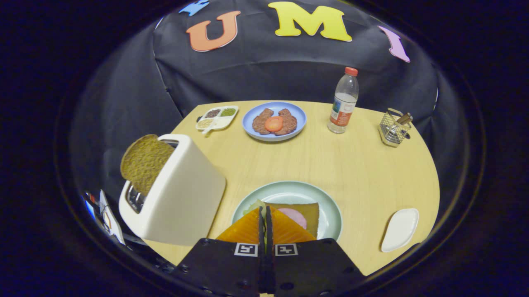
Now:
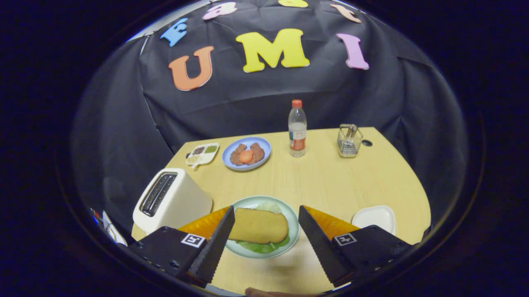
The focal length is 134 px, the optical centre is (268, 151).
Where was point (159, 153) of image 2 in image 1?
[167, 118]
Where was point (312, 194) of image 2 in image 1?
[353, 182]
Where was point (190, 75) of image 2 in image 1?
[211, 37]
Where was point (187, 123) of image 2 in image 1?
[201, 84]
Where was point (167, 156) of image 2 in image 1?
[175, 121]
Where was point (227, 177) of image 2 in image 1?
[248, 148]
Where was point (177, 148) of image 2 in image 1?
[188, 112]
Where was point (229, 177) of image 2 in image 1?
[250, 149]
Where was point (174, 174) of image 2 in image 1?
[175, 143]
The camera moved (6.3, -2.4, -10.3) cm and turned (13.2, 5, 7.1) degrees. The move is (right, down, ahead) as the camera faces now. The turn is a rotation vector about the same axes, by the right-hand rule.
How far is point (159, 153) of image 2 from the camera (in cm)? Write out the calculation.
Match in image 1: (167, 118)
Lens distortion: too large to triangulate
Depth ≈ 70.2 cm
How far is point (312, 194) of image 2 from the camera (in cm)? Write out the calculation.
Match in image 1: (353, 182)
Lens distortion: too large to triangulate
Depth ≈ 34.9 cm
